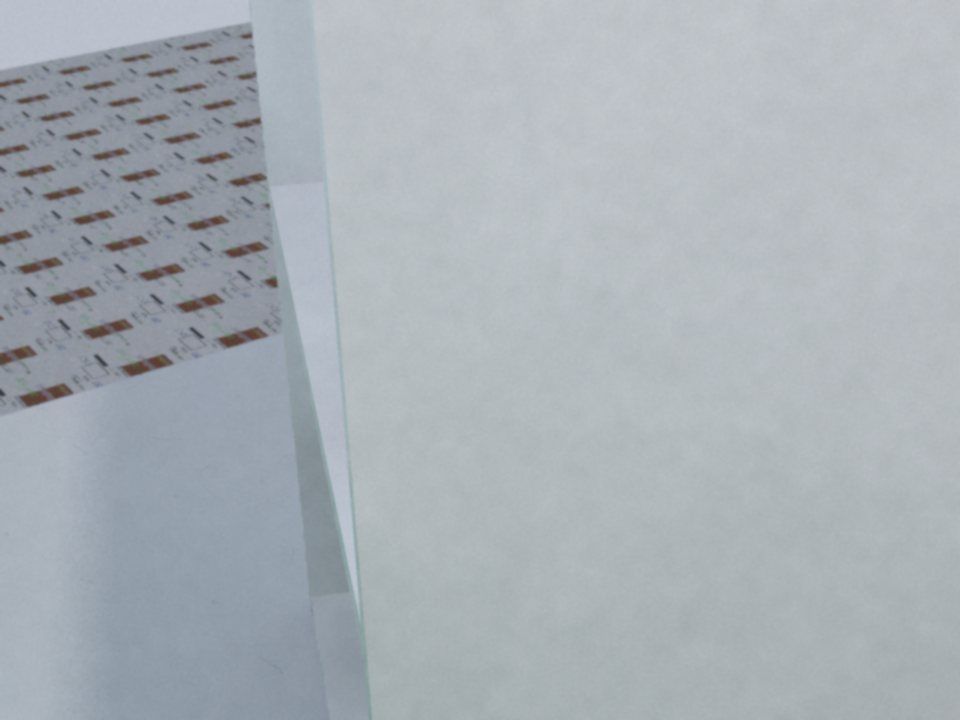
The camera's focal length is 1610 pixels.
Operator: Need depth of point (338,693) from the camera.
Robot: Around 98.8cm
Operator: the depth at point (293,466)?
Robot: Around 126.7cm
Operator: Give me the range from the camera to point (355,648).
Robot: Around 102.8cm
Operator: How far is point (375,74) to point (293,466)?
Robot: Around 84.2cm
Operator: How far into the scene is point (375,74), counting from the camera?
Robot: Around 44.9cm
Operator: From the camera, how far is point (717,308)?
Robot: Around 50.3cm
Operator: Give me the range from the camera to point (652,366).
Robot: Around 50.7cm
